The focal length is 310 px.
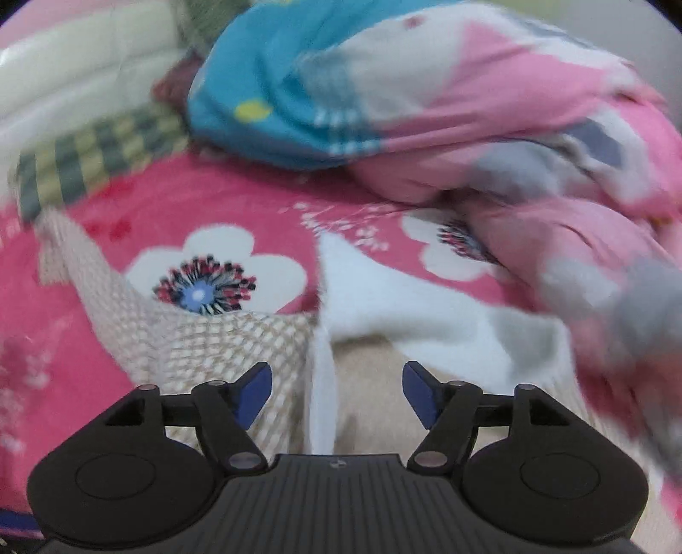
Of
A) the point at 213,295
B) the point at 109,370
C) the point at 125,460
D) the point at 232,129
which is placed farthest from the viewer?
the point at 232,129

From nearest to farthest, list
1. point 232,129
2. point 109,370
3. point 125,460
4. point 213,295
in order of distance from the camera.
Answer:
point 125,460
point 109,370
point 213,295
point 232,129

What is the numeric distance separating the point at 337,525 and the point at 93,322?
33.9 cm

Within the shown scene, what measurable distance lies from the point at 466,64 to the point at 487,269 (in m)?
0.260

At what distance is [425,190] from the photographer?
1.378 feet

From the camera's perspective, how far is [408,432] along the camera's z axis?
0.223 m

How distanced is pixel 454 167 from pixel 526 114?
4.73 inches

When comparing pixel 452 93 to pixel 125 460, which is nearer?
pixel 125 460

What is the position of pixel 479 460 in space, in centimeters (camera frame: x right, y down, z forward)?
(2.9, 3.3, 5.3)

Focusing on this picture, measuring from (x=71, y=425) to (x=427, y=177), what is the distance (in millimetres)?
492

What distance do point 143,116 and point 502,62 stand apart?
25.11 inches

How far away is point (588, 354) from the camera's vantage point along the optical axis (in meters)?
0.259

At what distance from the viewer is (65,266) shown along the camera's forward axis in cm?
31.3

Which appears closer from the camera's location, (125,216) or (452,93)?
(452,93)

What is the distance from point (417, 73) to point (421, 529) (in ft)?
1.252

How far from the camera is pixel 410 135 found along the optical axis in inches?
13.69

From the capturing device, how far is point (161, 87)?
558 millimetres

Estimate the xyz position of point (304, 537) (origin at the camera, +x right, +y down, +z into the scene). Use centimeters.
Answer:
(-0.4, 3.6, 3.8)

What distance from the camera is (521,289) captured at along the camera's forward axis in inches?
14.53

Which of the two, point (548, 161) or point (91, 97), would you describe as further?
point (91, 97)

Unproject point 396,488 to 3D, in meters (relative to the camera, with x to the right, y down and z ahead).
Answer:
(0.011, 0.034, 0.048)

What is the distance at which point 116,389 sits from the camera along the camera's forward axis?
23.2 centimetres

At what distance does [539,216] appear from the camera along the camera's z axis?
0.328 meters
